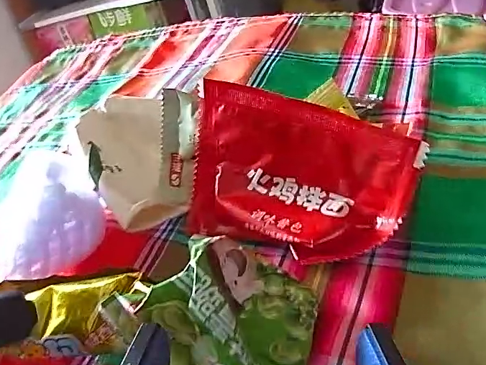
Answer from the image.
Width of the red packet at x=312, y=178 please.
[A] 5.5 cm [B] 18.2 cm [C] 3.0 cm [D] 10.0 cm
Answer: A
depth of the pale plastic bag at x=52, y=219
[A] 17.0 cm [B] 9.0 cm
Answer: A
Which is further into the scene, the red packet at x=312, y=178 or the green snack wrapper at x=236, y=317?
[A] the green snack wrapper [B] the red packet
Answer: B
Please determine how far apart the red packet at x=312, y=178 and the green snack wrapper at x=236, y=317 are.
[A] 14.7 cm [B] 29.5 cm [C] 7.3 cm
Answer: C
